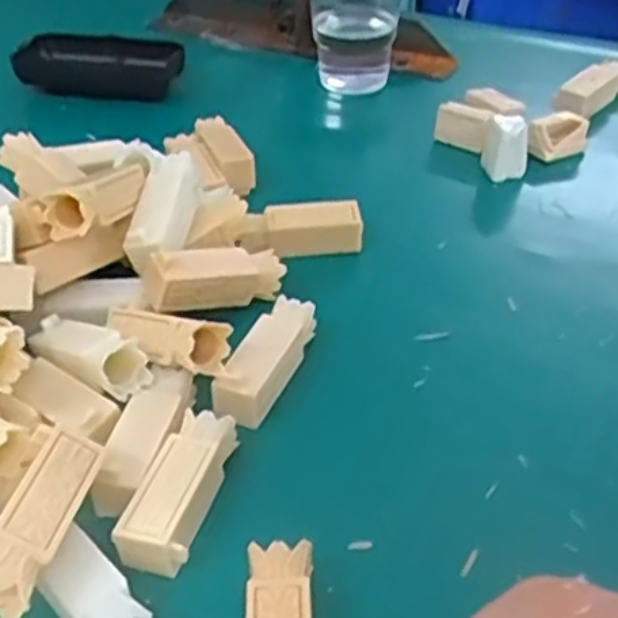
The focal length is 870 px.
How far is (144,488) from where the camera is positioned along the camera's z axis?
297mm

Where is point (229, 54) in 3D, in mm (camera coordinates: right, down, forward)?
(-57, -181, 622)

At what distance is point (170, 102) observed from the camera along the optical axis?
23.14 inches

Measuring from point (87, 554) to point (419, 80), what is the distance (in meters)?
0.42

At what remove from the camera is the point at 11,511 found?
0.26 m

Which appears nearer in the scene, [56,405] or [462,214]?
[56,405]

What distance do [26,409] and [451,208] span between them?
0.819 feet

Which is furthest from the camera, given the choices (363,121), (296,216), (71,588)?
(363,121)

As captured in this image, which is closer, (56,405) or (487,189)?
(56,405)

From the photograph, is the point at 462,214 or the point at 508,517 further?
the point at 462,214

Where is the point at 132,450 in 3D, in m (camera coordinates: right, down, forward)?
(-0.064, 0.051, 0.313)

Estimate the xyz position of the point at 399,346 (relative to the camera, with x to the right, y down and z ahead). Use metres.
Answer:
(0.040, 0.017, 0.387)

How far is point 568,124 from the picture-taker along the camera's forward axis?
498 mm

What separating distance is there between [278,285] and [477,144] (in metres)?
0.18

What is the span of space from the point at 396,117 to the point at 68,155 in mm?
229

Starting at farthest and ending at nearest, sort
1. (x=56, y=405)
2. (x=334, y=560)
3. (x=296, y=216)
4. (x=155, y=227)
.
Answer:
(x=296, y=216)
(x=155, y=227)
(x=56, y=405)
(x=334, y=560)

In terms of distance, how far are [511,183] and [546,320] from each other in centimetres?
12.2

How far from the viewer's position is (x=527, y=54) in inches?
23.96

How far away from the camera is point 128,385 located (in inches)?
13.30

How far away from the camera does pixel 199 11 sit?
674 millimetres

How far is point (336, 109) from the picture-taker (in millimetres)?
575

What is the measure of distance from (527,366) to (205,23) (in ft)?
1.38

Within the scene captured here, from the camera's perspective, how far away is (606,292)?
0.41 meters
